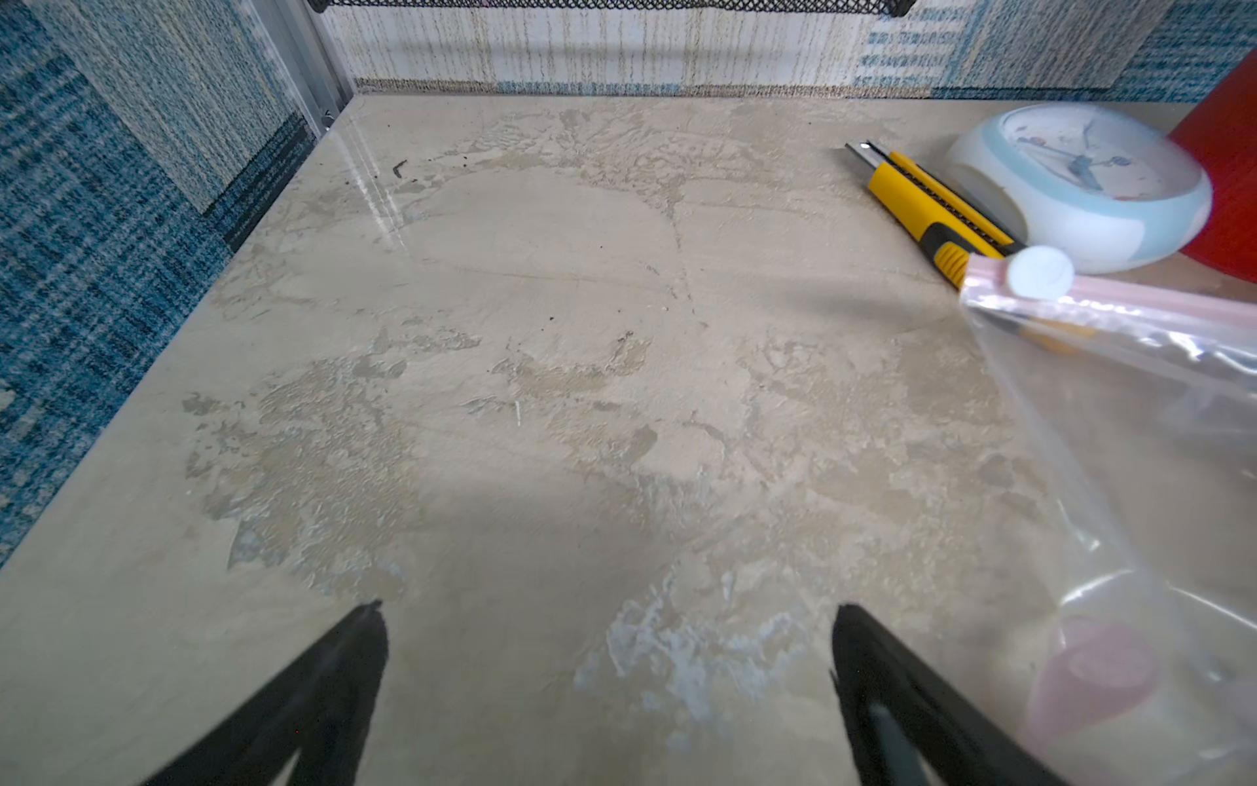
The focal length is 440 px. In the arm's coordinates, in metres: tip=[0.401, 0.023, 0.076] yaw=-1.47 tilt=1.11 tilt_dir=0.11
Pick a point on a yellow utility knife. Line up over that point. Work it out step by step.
Yellow utility knife: at (953, 233)
Going straight down, the gripper lands at: (611, 663)
Gap right in the picture ≈ 0.181 m
Gap up in the picture ≈ 0.176 m
Picture right, in the arm's axes = (cos(yaw), sin(yaw)) = (cos(-1.47), sin(-1.47)) = (0.101, -0.995)
Picture up, in the arm's axes = (-sin(yaw), cos(yaw)) = (0.995, 0.101)
Move = gap right · picture right + gap up · picture up = 0.181 · (0.101, -0.995) + 0.176 · (0.995, 0.101) = (0.193, -0.162) m
Target = tip + move = (0.401, 0.023) + (0.193, -0.162) = (0.594, -0.139) m
Length of the move = √(0.193² + (-0.162)²) = 0.252 m
Lined up already (within 0.02 m)? 0.252 ≥ 0.02, so no
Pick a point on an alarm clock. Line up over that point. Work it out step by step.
Alarm clock: at (1084, 181)
Going straight down, the gripper lands at: (611, 663)
Gap right in the picture ≈ 0.248 m
Gap up in the picture ≈ 0.194 m
Picture right, in the arm's axes = (cos(yaw), sin(yaw)) = (cos(-1.47), sin(-1.47)) = (0.101, -0.995)
Picture up, in the arm's axes = (-sin(yaw), cos(yaw)) = (0.995, 0.101)
Move = gap right · picture right + gap up · picture up = 0.248 · (0.101, -0.995) + 0.194 · (0.995, 0.101) = (0.218, -0.227) m
Target = tip + move = (0.401, 0.023) + (0.218, -0.227) = (0.619, -0.204) m
Length of the move = √(0.218² + (-0.227)²) = 0.315 m
Lined up already (within 0.02 m)? 0.315 ≥ 0.02, so no
